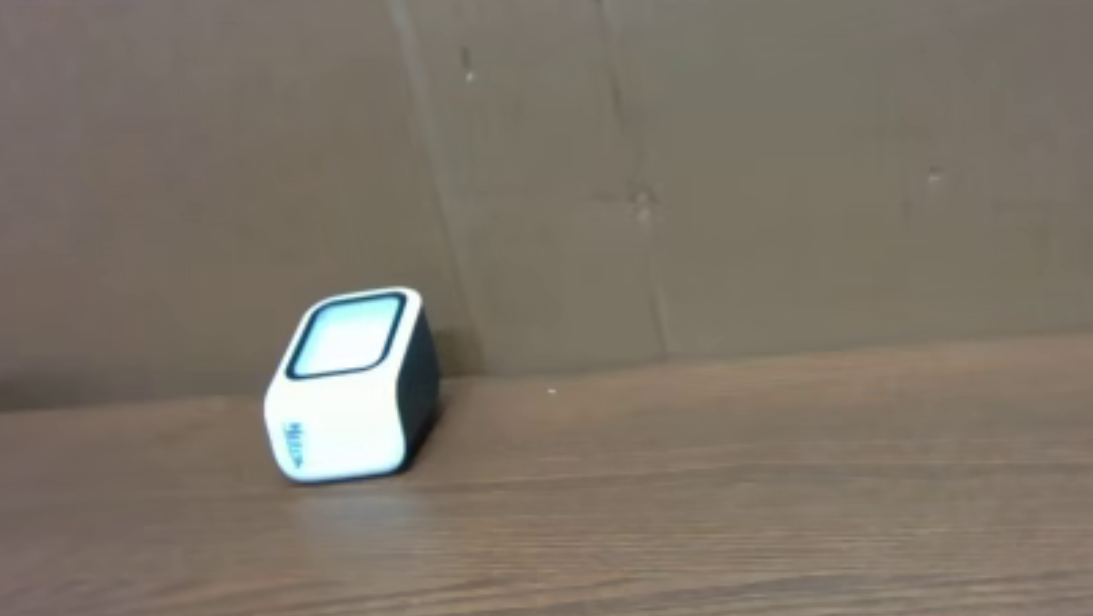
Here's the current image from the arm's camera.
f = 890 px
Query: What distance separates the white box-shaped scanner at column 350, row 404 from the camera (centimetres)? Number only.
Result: 54.9
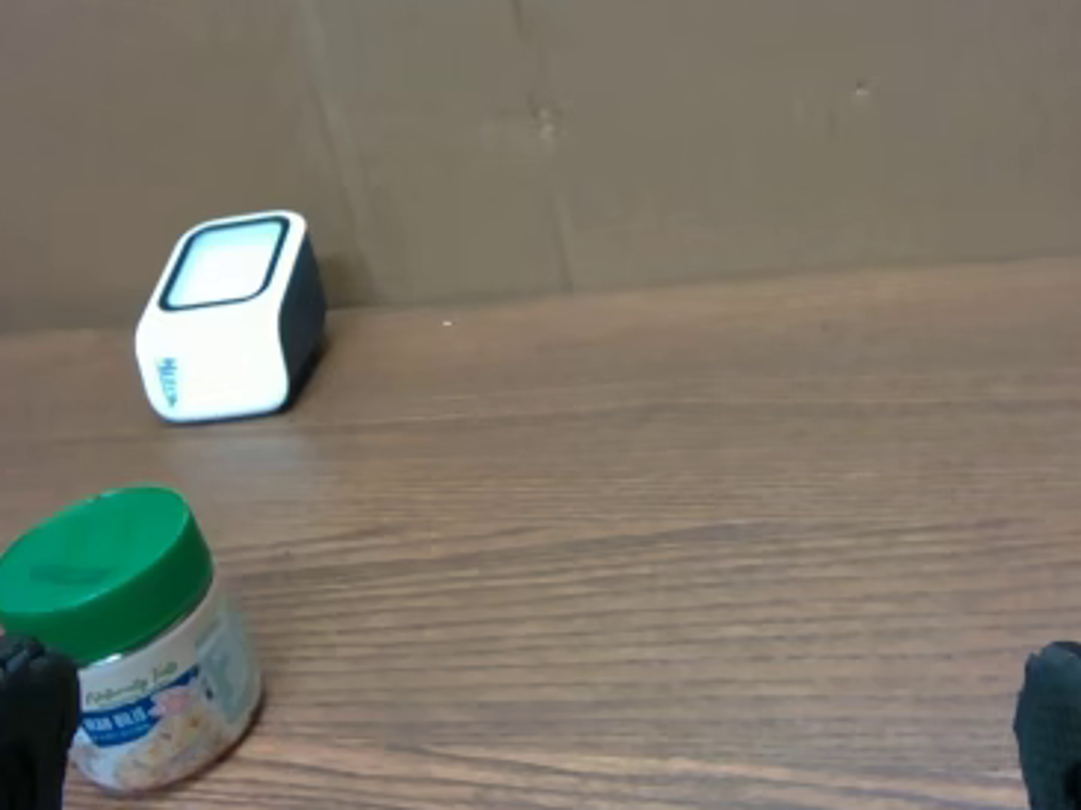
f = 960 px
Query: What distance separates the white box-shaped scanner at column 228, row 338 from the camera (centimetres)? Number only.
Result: 54.9
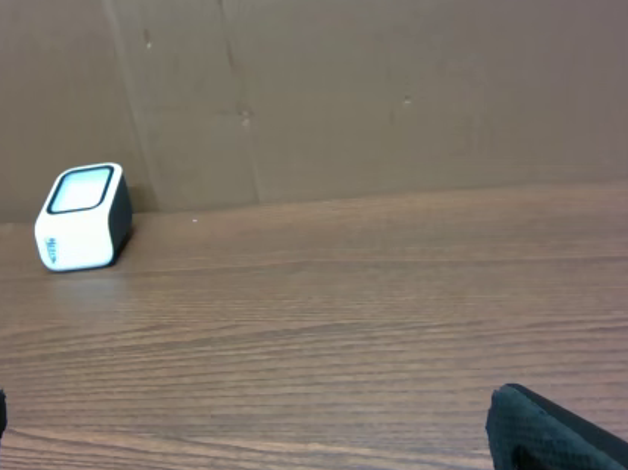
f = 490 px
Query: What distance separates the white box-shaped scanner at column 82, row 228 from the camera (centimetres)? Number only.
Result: 54.9
